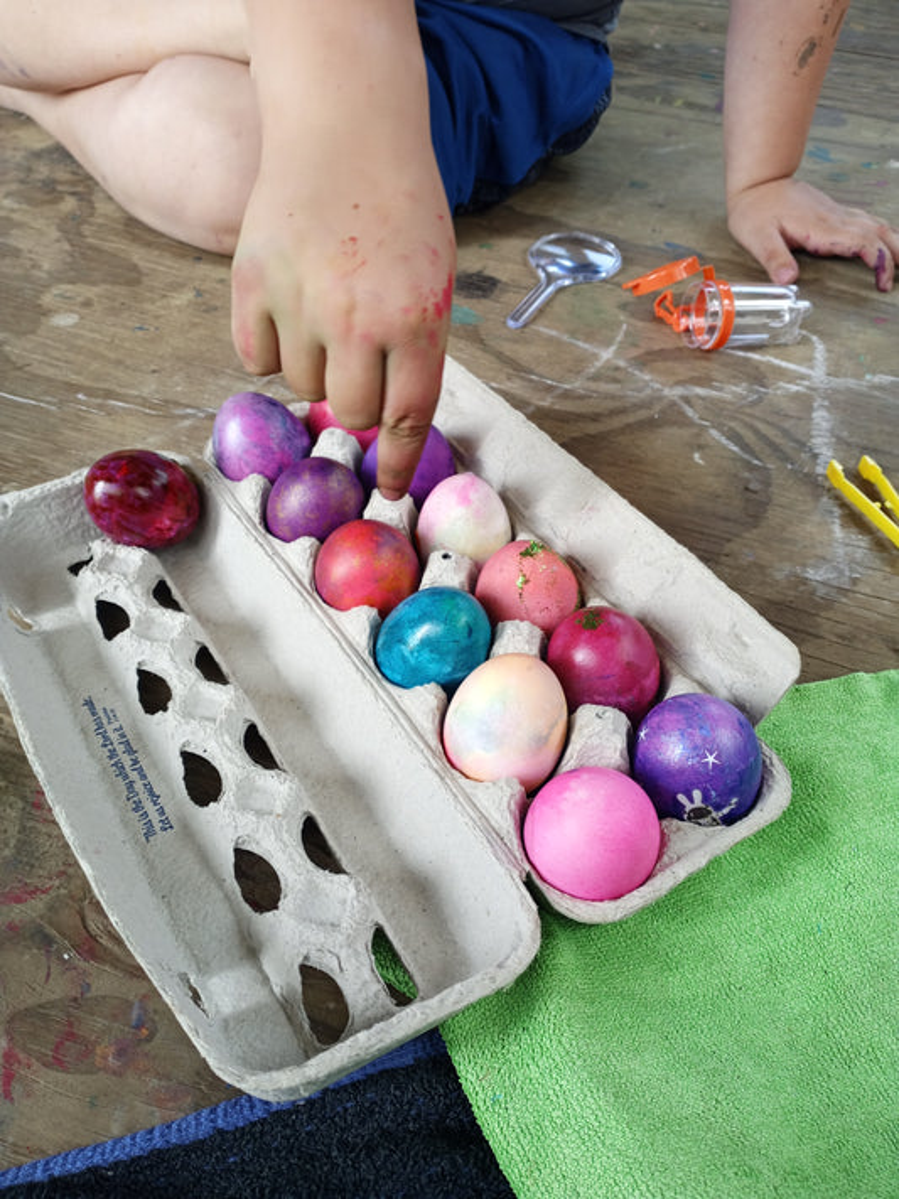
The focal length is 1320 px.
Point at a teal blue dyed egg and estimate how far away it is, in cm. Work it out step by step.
Pixel: (434, 638)
Edge pixels: (378, 663), (486, 614)
Apparent span = √((486 - 378)² + (663 - 614)²) = 119 px
Physical span ≈ 4.3 cm
Distance from the camera = focal length · physical span / apparent span = 1320 · 4.3 / 119 = 47.7 cm
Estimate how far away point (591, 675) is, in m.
0.475
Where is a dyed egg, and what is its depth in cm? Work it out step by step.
Pixel: (506, 720)
Edge pixels: (481, 779), (537, 658)
Apparent span = √((537 - 481)² + (779 - 658)²) = 133 px
Physical span ≈ 4.6 cm
Distance from the camera = focal length · physical span / apparent span = 1320 · 4.6 / 133 = 45.7 cm
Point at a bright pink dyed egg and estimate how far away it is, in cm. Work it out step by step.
Pixel: (592, 833)
Edge pixels: (530, 806), (656, 860)
Apparent span = √((656 - 530)² + (860 - 806)²) = 137 px
Physical span ≈ 4.5 cm
Distance from the camera = focal length · physical span / apparent span = 1320 · 4.5 / 137 = 43.4 cm
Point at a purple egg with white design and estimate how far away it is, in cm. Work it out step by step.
Pixel: (699, 759)
Edge pixels: (655, 707), (744, 815)
Apparent span = √((744 - 655)² + (815 - 707)²) = 140 px
Physical span ≈ 4.8 cm
Distance from the camera = focal length · physical span / apparent span = 1320 · 4.8 / 140 = 45.3 cm
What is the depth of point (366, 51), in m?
0.402
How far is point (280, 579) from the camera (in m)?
0.526
